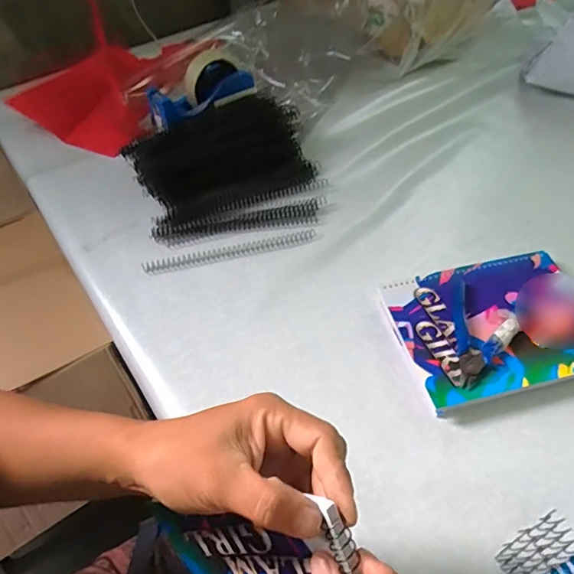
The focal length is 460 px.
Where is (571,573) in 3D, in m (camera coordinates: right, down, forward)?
(0.179, 0.180, 0.291)

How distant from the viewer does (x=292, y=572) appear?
25.3 cm

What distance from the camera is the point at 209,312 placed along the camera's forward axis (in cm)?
50.9

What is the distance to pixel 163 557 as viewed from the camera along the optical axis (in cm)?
46.1

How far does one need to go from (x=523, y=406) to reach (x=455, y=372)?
70mm

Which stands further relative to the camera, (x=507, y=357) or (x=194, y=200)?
(x=194, y=200)

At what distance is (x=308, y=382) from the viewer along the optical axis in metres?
0.453

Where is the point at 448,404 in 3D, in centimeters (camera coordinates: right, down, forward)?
(14.2, 10.4, 40.7)

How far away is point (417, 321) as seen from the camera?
464mm

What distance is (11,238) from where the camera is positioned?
76.9cm

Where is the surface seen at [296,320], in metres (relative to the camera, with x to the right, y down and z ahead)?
(0.010, 0.036, 0.494)

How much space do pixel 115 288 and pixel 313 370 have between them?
24.9cm

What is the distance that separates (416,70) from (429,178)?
11.29 inches

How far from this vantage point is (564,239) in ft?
1.872

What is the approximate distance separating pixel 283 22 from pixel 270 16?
0.145 feet

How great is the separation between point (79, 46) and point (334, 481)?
2.798 feet

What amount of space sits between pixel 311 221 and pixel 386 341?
0.195 m

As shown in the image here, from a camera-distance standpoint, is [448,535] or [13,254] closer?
[448,535]

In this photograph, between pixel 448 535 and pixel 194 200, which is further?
pixel 194 200

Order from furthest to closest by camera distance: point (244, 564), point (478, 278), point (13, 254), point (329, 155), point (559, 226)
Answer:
point (13, 254) > point (329, 155) > point (559, 226) > point (478, 278) > point (244, 564)

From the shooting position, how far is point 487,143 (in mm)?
689

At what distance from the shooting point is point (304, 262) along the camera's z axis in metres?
0.544

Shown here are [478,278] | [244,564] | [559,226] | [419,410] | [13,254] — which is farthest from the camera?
[13,254]
